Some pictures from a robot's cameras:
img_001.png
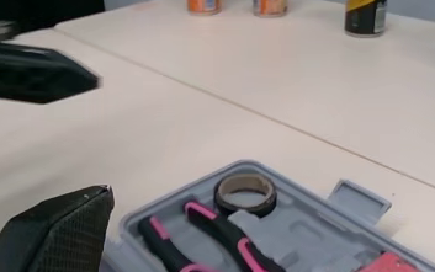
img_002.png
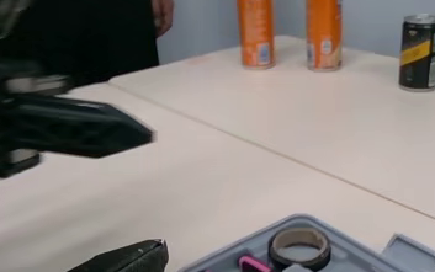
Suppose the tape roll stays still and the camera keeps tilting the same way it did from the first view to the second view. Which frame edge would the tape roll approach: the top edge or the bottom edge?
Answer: the bottom edge
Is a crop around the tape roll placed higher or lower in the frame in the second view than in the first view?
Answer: lower
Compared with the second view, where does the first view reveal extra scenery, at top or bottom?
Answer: bottom
